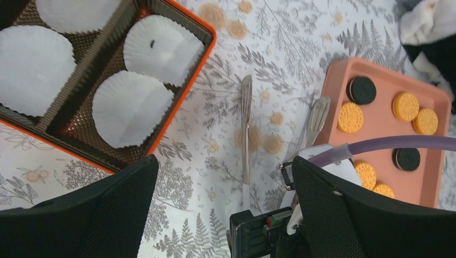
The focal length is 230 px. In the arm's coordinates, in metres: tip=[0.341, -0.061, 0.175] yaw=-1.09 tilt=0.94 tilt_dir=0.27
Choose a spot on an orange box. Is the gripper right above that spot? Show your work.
Orange box: at (64, 128)
Where the gripper would land: (193, 150)
Offset right in the image ≈ -0.151 m
Offset up in the image ≈ 0.027 m
Image right, in the arm's axes = (cos(yaw), sin(yaw)) = (cos(-1.09), sin(-1.09)) = (0.462, -0.887)
Image up, in the arm's axes = (-sin(yaw), cos(yaw)) = (0.887, 0.462)
Move = offset right · image right + offset up · image up = -0.151 · (0.462, -0.887) + 0.027 · (0.887, 0.462) = (-0.046, 0.146) m
Target = tip + move = (0.341, -0.061) + (-0.046, 0.146) = (0.295, 0.085) m
Distance to move = √((-0.046)² + 0.146²) = 0.153 m
Lined up (within 0.02 m)? 0.153 ≥ 0.02, so no
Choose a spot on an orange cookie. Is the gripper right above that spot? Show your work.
Orange cookie: at (350, 121)
Where the gripper would land: (193, 150)
Offset right in the image ≈ 0.231 m
Offset up in the image ≈ 0.043 m
Image right, in the arm's axes = (cos(yaw), sin(yaw)) = (cos(-1.09), sin(-1.09)) = (0.462, -0.887)
Image up, in the arm's axes = (-sin(yaw), cos(yaw)) = (0.887, 0.462)
Move = offset right · image right + offset up · image up = 0.231 · (0.462, -0.887) + 0.043 · (0.887, 0.462) = (0.145, -0.185) m
Target = tip + move = (0.341, -0.061) + (0.145, -0.185) = (0.486, -0.246) m
Distance to move = √(0.145² + (-0.185)²) = 0.235 m
Lined up (within 0.02 m)? 0.235 ≥ 0.02, so no
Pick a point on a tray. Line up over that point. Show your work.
Tray: at (415, 185)
Where the gripper would land: (193, 150)
Offset right in the image ≈ 0.379 m
Offset up in the image ≈ -0.063 m
Image right, in the arm's axes = (cos(yaw), sin(yaw)) = (cos(-1.09), sin(-1.09)) = (0.462, -0.887)
Image up, in the arm's axes = (-sin(yaw), cos(yaw)) = (0.887, 0.462)
Move = offset right · image right + offset up · image up = 0.379 · (0.462, -0.887) + (-0.063) · (0.887, 0.462) = (0.119, -0.365) m
Target = tip + move = (0.341, -0.061) + (0.119, -0.365) = (0.460, -0.426) m
Distance to move = √(0.119² + (-0.365)²) = 0.384 m
Lined up already (within 0.02 m)? 0.384 ≥ 0.02, so no
